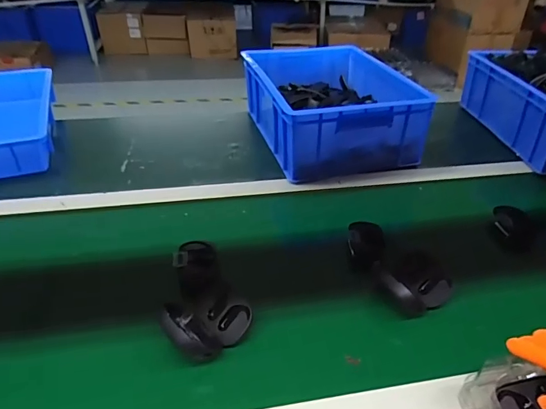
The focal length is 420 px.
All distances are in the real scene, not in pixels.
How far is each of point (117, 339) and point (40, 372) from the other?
9.0 centimetres

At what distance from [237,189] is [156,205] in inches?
5.65

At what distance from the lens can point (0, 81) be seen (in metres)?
1.07

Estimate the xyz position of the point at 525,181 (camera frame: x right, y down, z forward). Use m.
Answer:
(0.528, -0.049, 0.847)

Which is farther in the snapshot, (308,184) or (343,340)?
(308,184)

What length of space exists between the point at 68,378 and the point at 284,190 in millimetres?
444

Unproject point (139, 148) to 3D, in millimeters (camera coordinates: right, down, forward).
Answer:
(-275, -116, 905)

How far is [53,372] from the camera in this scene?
525 mm

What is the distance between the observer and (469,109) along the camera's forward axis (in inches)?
41.11

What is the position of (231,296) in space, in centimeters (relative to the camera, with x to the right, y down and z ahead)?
(-5.2, 11.8, 54.6)

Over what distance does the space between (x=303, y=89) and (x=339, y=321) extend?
23.71 inches

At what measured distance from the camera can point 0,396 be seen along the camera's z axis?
490 millimetres

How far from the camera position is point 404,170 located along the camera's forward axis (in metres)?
0.85

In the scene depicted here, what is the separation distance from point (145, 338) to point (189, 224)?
0.671 ft

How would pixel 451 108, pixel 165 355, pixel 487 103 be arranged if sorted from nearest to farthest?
pixel 165 355 < pixel 487 103 < pixel 451 108

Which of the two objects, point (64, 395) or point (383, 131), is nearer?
point (64, 395)

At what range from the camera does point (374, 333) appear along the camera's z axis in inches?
23.01

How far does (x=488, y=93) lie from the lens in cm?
97.0

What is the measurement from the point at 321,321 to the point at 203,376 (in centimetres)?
17.8

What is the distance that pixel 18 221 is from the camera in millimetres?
730

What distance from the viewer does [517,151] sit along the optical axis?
87.7 centimetres

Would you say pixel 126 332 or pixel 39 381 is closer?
pixel 39 381

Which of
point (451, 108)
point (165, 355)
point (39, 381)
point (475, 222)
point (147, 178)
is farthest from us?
point (451, 108)
